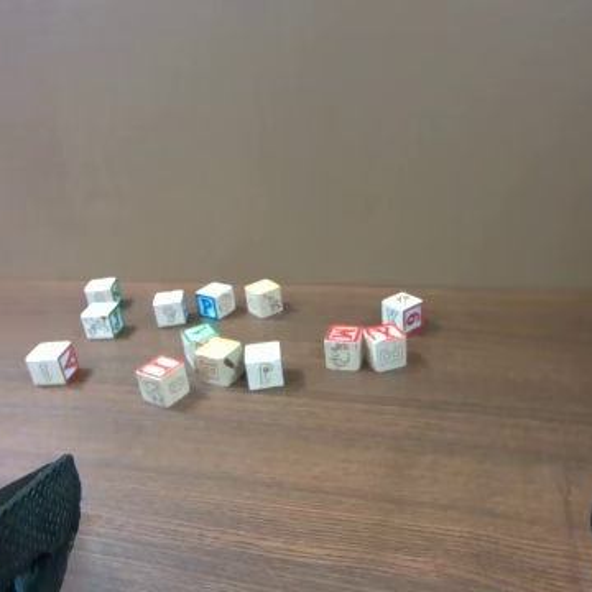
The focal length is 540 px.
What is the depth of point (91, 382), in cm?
48.9
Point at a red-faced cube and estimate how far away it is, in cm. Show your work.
Position in the image: (344, 337)
Opposite edges: (342, 324), (342, 369)
Apparent span = 369 - 324 = 45 px
Physical span ≈ 3.9 cm
Depth = focal length * physical span / apparent span = 540 * 3.9 / 45 = 46.8 cm
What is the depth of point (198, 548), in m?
0.313
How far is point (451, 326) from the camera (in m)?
0.538
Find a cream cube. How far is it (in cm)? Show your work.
Position in the image: (51, 360)
Opposite edges: (49, 342), (53, 384)
Apparent span = sqrt((53 - 49)^2 + (384 - 342)^2) = 42 px
Physical span ≈ 3.9 cm
Depth = focal length * physical span / apparent span = 540 * 3.9 / 42 = 50.1 cm
